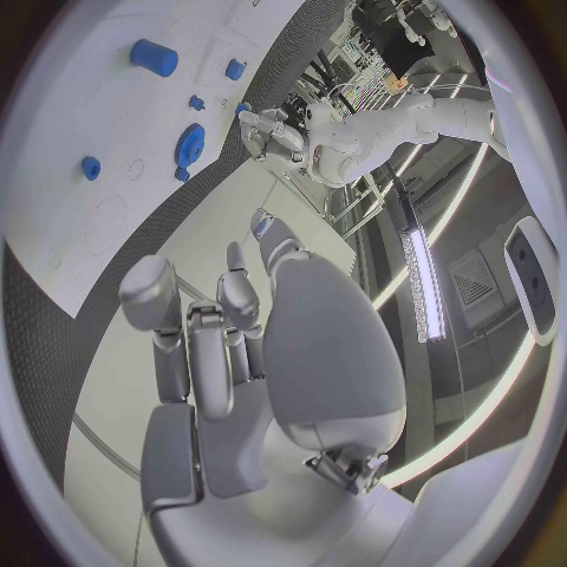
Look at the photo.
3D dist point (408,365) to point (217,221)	269 centimetres
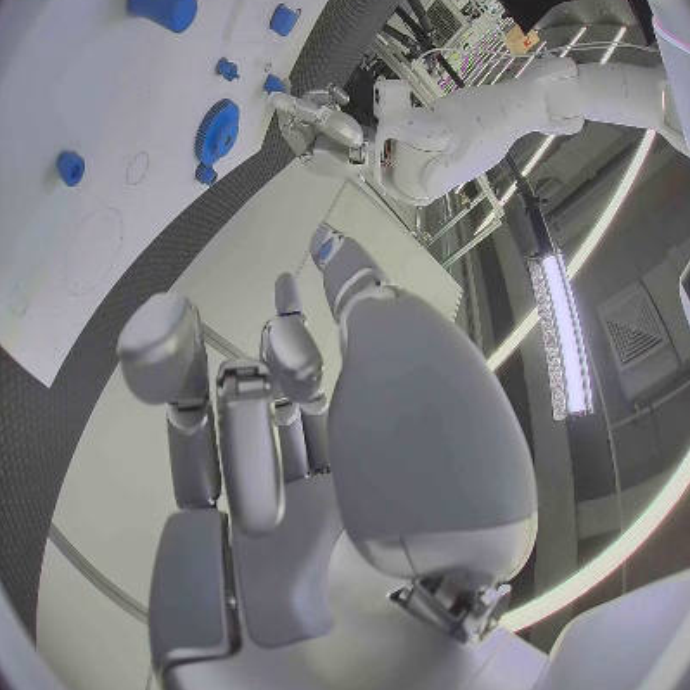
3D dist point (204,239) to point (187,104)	29 centimetres
